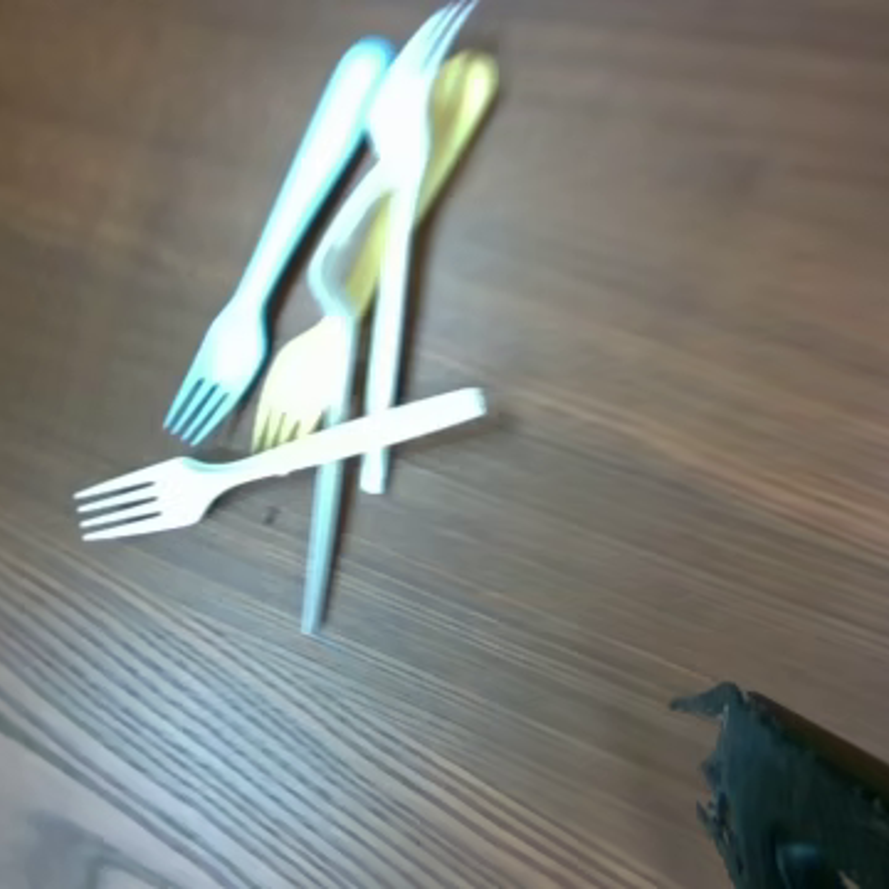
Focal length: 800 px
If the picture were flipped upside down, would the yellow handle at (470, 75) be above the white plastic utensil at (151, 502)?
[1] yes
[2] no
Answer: [2]
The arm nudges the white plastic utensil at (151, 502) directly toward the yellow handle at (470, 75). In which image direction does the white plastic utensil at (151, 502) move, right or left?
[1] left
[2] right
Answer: [2]
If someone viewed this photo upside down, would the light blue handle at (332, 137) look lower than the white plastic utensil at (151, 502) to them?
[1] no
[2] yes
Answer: [2]
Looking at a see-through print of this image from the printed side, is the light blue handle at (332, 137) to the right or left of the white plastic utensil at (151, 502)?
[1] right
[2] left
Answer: [1]
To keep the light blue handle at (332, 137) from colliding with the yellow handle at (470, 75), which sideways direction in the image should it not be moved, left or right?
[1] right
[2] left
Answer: [1]
